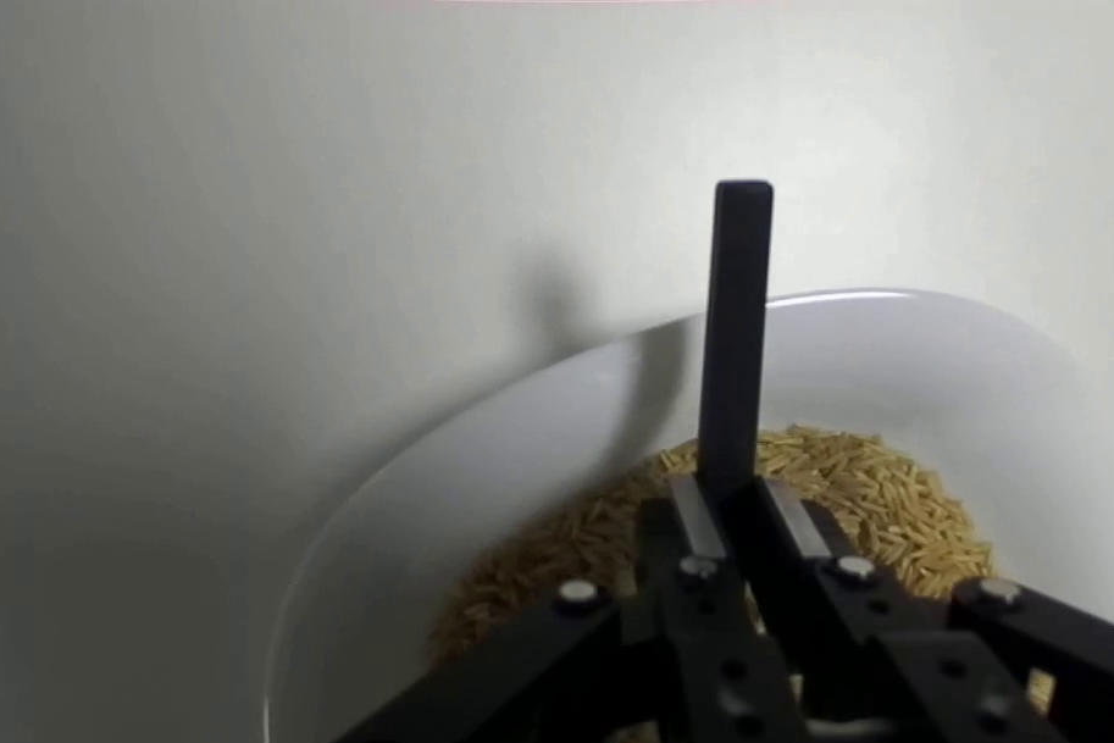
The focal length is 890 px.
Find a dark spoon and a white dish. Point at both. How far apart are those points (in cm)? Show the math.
Dark spoon: at (735, 306), depth ≈ 15.5 cm
White dish: at (973, 337), depth ≈ 20.3 cm
Difference in the image plane ≈ 6.3 cm
Depth difference = 20.3 − 15.5 = 4.8 cm
Total distance = √(difference in the image plane² + depth difference²) = √(6.3² + 4.8²) = 7.9 cm
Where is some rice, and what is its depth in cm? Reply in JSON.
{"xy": [885, 500], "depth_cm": 21.7}
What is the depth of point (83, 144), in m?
0.200
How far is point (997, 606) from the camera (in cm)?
12.1
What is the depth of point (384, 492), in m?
0.210
